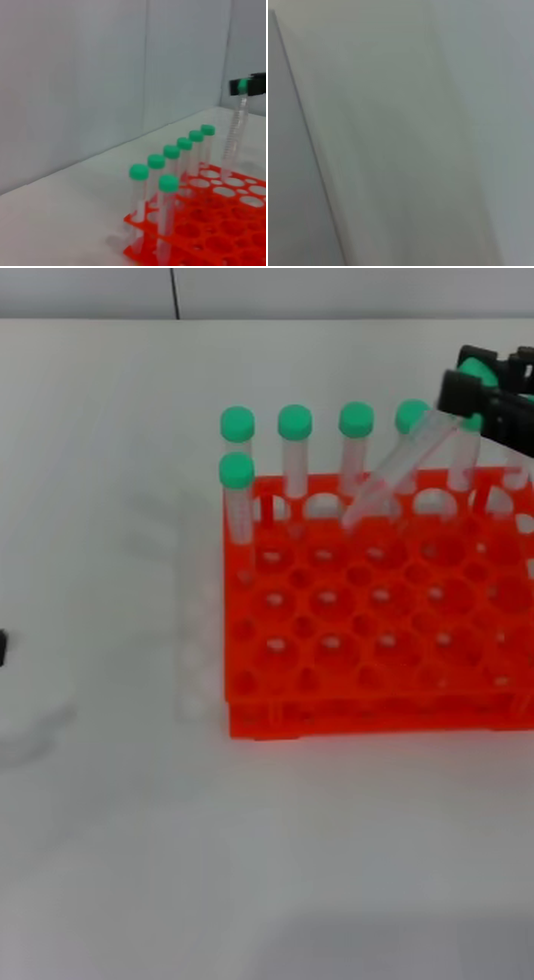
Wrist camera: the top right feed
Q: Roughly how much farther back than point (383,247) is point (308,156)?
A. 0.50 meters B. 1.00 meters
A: A. 0.50 meters
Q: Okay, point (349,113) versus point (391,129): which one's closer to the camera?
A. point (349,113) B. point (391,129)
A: B. point (391,129)
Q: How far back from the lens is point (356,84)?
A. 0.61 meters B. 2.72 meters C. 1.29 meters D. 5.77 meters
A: C. 1.29 meters
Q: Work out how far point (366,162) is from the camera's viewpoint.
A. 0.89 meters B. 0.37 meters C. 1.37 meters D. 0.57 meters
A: C. 1.37 meters
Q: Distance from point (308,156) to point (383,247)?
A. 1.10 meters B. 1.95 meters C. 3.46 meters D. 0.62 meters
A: D. 0.62 meters
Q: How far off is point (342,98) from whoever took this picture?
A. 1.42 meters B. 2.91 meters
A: A. 1.42 meters
